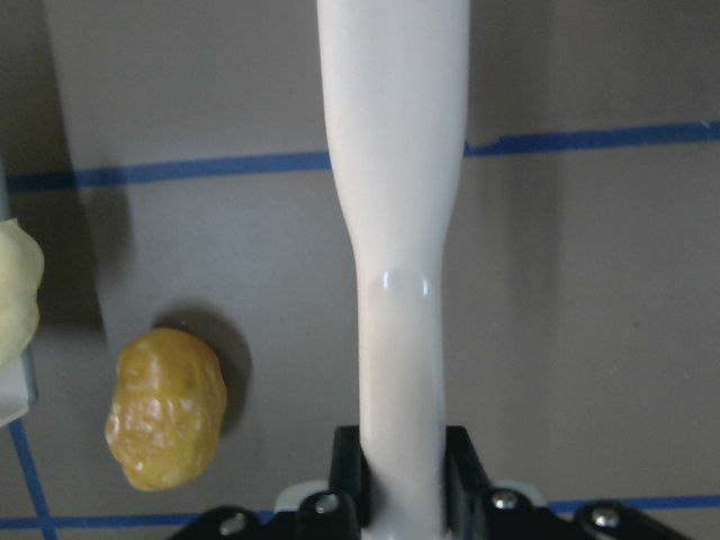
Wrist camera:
Please identify which of the point at 639,69 and the point at 38,330 is nearest the camera. -> point at 639,69
How far is the point at 579,50 from me, looking through this camera in centimetres? Leave out the unit. -> 25.9
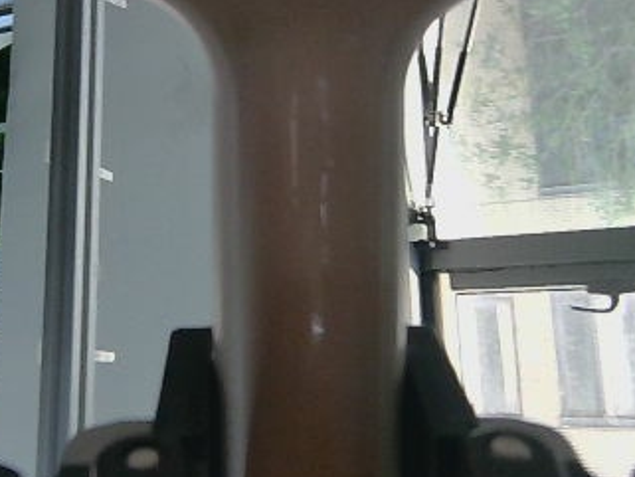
Please identify which of the point at 386,149 and the point at 186,398 is nearest the camera. -> point at 186,398
How far is the point at 357,373 from me, looking through this camera in centimetres? Leave out the unit. -> 14.5
